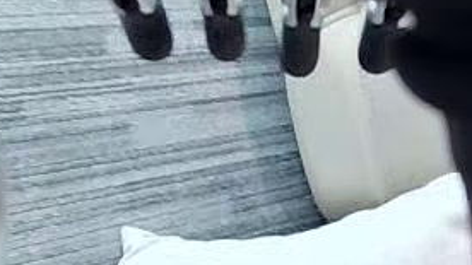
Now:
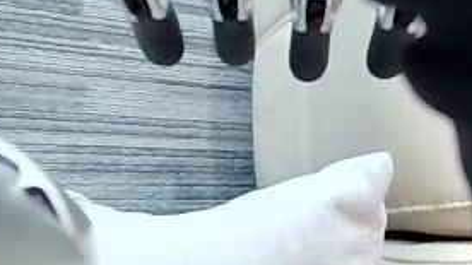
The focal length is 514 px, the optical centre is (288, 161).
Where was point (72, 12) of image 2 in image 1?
[99, 53]
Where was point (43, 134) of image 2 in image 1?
[101, 178]
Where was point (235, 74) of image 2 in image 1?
[261, 80]
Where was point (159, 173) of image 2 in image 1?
[214, 192]
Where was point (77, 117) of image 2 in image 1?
[128, 154]
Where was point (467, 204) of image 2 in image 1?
out of view
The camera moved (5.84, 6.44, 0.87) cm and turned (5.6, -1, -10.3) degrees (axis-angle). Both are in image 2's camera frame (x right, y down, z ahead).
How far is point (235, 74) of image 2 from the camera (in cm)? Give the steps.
In image 1: (261, 80)
Lens distortion: small
Without the rotation = (261, 80) rotated by (-5.6, 1, 10.3) degrees = (280, 128)
Parallax in y = 128 - 74 = 54 px
Pixels from centre = 128 - 161 = -33 px
Depth = (focal length · move down - pixels from centre · move ahead) / parallax = (514 · 6.44 - (-33) · 0.87) / 54 = (3310.16 - (-28.71)) / 54 = 3338.87 / 54 = 61.8 cm
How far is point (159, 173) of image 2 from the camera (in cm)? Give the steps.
In image 1: (214, 192)
Lens distortion: small
Without the rotation = (214, 192) rotated by (-5.6, 1, 10.3) degrees = (214, 229)
Parallax in y = 229 - 173 = 56 px
Pixels from centre = 229 - 161 = 68 px
Depth = (focal length · move down - pixels from centre · move ahead) / parallax = (514 · 6.44 - 68 · 0.87) / 56 = (3310.16 - 59.16) / 56 = 3251 / 56 = 58.1 cm
